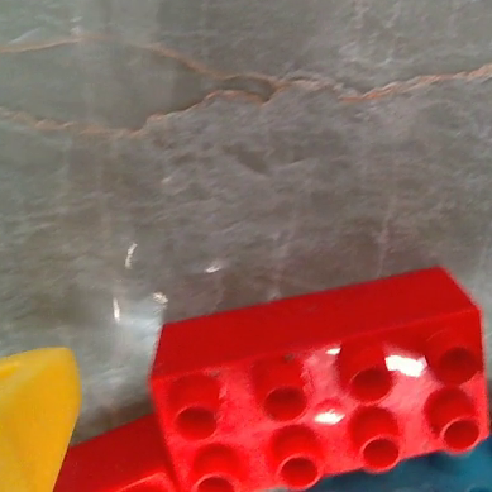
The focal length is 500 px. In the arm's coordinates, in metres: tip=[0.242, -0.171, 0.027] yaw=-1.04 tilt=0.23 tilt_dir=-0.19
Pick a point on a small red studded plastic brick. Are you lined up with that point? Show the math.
Small red studded plastic brick: pixel (290, 391)
Going straight down, the gripper lands at: (294, 373)
Gap right in the image ~ -0.002 m
Gap up in the image ~ -0.003 m
Image right, in the arm's axes = (cos(yaw), sin(yaw)) = (cos(-1.04), sin(-1.04)) = (0.506, -0.862)
Image up, in the arm's axes = (-sin(yaw), cos(yaw)) = (0.862, 0.506)
Move = gap right * image right + gap up * image up = -0.002 * (0.506, -0.862) + (-0.003) * (0.862, 0.506) = (-0.004, 0.000) m
Goal = tip + move = (0.242, -0.171) + (-0.004, 0.000) = (0.238, -0.171) m
Length of the move = sqrt((-0.004)**2 + 0.000**2) = 0.004 m
Lined up (within 0.02 m)? 0.004 < 0.02, so yes
